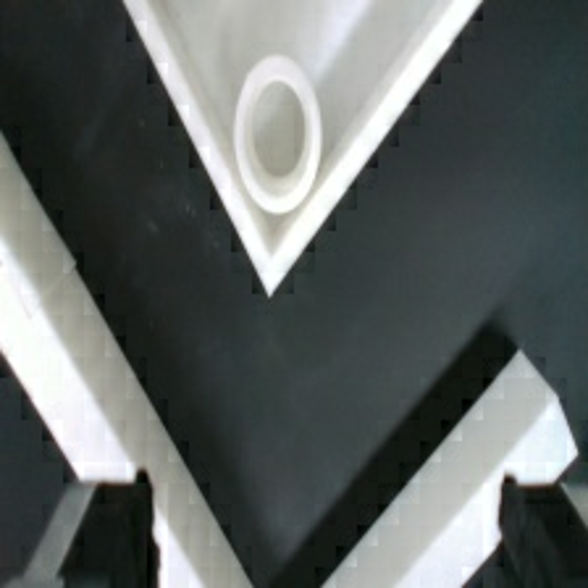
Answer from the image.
How far into the scene is the round socket, counting from the camera? No need to be exact.

Depth: 179 mm.

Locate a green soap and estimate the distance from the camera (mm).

I'd need a view that shows the green soap, and this one doesn't.

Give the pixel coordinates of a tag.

I can't spot any tag.

